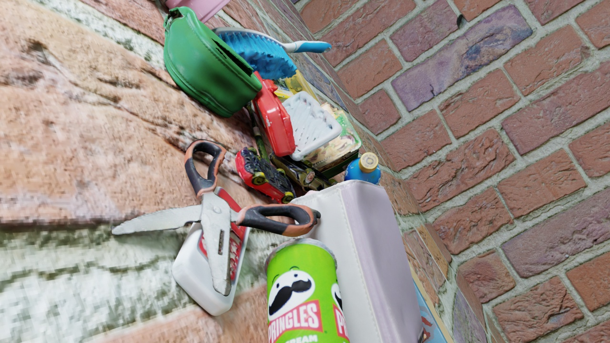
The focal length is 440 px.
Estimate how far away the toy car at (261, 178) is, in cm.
54.8
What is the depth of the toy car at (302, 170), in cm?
66.4
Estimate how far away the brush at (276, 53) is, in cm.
78.5
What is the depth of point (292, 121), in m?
0.60
